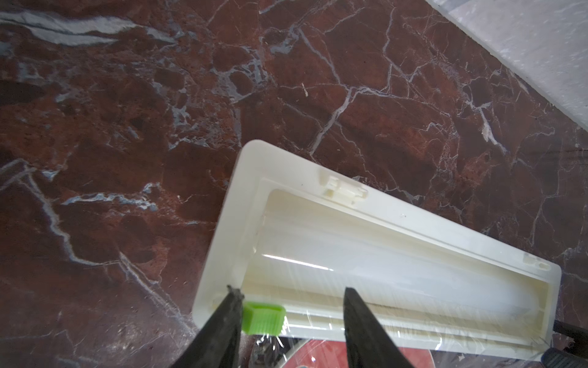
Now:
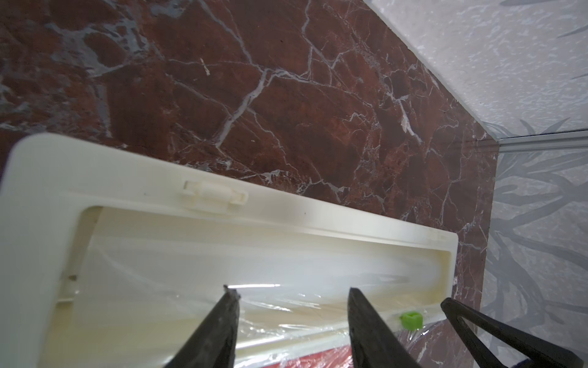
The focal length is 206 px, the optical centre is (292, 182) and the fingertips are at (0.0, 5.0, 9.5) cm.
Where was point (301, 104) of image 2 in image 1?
[380, 116]
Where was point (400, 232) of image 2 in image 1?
[491, 250]
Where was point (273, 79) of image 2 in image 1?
[356, 96]
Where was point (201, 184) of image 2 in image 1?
[339, 182]
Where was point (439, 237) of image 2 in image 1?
[537, 264]
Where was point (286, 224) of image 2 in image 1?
[389, 223]
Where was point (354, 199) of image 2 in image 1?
[429, 208]
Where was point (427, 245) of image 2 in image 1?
[521, 270]
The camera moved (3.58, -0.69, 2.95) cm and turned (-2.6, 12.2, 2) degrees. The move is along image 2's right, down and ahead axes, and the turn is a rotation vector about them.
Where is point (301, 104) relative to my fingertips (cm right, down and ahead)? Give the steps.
Same point in image 1: (380, 116)
Lens distortion: small
Without the rotation = (380, 116) rotated by (2.6, -12.2, -2) degrees = (330, 108)
Parallax in x = 330 - 301 = 29 px
Pixels from centre = 330 - 292 = 38 px
Depth = (focal length * move right - pixels from centre * move ahead) / parallax = (206 * 3.58 - 38 * 2.95) / 29 = (737.48 - 112.1) / 29 = 625.38 / 29 = 21.6 cm
Right of the camera: about 0.9 cm
Down from the camera: about -7.7 cm
From the fingertips = (right, down, depth) - fingertips = (0.9, -7.7, 21.6) - (0.0, 5.0, 9.5) = (0.9, -12.7, 12.1) cm
Between the fingers? no
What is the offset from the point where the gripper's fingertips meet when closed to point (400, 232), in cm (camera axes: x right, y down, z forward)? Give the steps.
Same point in image 1: (491, 250)
Lens distortion: small
Without the rotation = (491, 250) rotated by (2.6, -12.2, -2) degrees = (420, 225)
Parallax in x = 420 - 400 = 20 px
Pixels from centre = 420 - 292 = 128 px
Depth = (focal length * move right - pixels from centre * move ahead) / parallax = (206 * 3.58 - 128 * 2.95) / 20 = (737.48 - 377.6) / 20 = 359.88 / 20 = 18.0 cm
Right of the camera: about 9.5 cm
Down from the camera: about 4.1 cm
From the fingertips = (right, down, depth) - fingertips = (9.5, 4.1, 18.0) - (0.0, 5.0, 9.5) = (9.5, -0.9, 8.5) cm
Between the fingers? no
